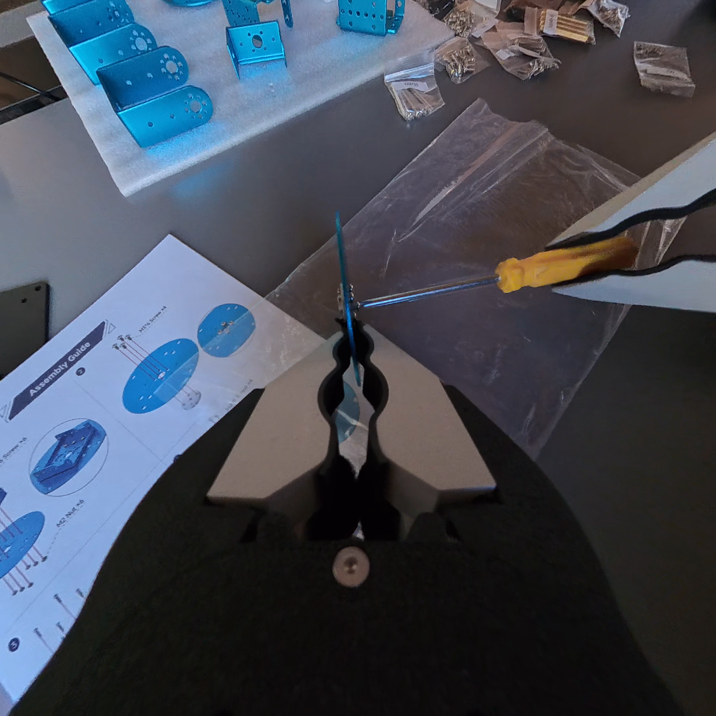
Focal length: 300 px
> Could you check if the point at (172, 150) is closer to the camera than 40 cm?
Yes
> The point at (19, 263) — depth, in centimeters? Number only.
20.8
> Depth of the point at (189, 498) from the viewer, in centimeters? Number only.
6.4
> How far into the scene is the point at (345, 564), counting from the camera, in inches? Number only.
2.0
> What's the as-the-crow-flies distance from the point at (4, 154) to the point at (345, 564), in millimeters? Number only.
397
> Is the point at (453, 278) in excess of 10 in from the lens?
No
